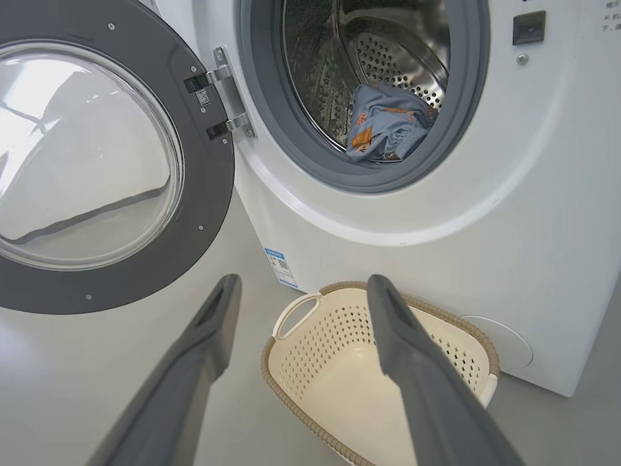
The straight-line distance between the drum at (385,52) and the spot at pixel (274,162) is 28.9 centimeters.
Of the spot at pixel (27,130) and the spot at pixel (488,101), nearest the camera position is the spot at pixel (488,101).
The spot at pixel (488,101) lies at a distance from the spot at pixel (551,416) of about 39.0 centimeters.
From where the picture was taken, the drum at (385,52) is about 57.0 centimeters away.
Along the camera's viewing axis, the spot at pixel (84,21) is 35.5 centimeters out.
The z-distance from the camera to the spot at pixel (51,82) is 35.8 centimeters.
The direct distance between the spot at pixel (27,130) and the spot at pixel (28,395) works out to 65.1 centimeters.
